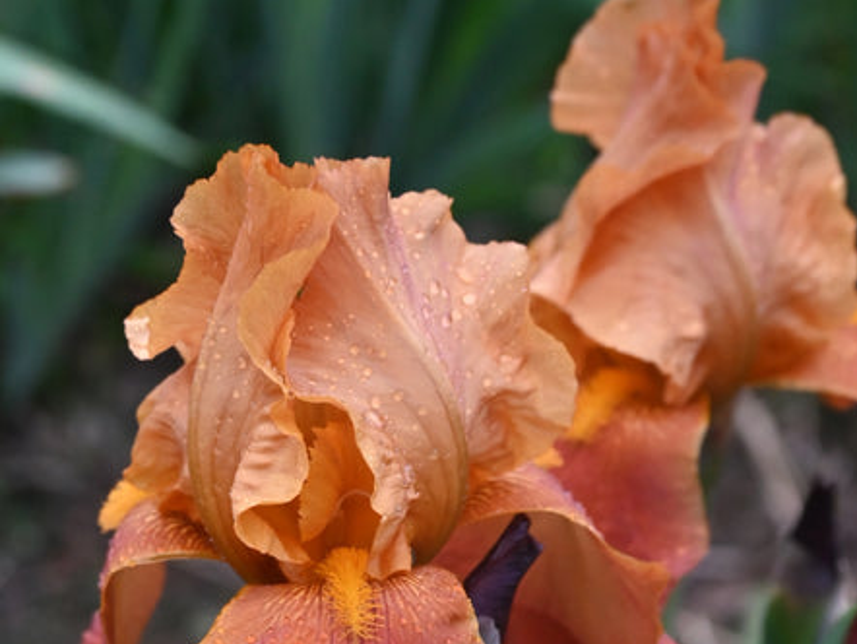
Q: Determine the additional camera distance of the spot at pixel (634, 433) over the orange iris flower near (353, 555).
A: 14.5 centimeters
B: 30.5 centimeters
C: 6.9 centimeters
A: C
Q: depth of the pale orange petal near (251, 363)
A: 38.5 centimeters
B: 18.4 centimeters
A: A
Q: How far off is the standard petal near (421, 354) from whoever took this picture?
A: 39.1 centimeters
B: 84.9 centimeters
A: A
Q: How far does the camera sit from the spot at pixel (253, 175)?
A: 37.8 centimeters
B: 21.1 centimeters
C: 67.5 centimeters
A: A
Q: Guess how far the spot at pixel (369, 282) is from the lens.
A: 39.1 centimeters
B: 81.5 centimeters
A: A
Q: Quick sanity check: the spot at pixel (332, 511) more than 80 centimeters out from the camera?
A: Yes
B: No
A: B
